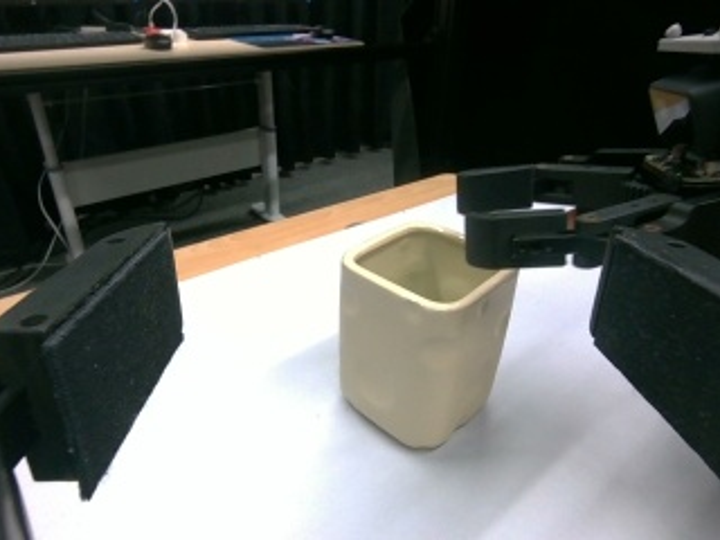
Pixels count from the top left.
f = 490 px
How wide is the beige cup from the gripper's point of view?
3.8 in
